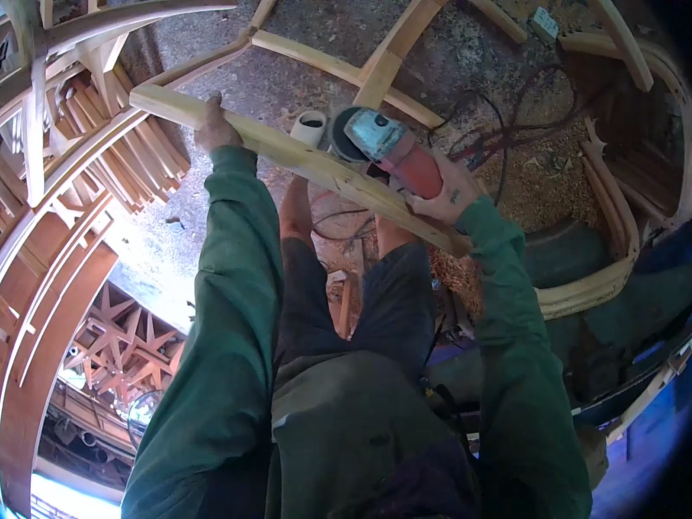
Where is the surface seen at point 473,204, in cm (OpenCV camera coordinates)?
(17.7, -7.4, 33.1)

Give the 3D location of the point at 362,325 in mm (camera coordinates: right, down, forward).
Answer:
(38, 145, 571)

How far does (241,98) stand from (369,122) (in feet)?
2.25

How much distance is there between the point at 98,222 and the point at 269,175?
157.1cm

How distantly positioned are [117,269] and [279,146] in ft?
7.78

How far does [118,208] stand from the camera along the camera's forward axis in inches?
47.79

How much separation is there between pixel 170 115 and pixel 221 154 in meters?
0.13

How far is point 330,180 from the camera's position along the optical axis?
1.311ft

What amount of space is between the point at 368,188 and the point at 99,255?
2427 millimetres

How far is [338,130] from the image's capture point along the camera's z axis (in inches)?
14.97

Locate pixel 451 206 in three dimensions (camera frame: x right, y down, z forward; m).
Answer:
(0.149, -0.072, 0.348)

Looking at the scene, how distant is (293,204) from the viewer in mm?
737

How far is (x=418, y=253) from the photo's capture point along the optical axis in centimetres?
58.4

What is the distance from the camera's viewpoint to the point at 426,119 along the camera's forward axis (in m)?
0.73

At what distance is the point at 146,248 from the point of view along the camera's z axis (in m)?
1.47

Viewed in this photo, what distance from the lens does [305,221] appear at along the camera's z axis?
2.338ft

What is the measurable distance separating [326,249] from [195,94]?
92.8cm

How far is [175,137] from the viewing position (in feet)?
2.67
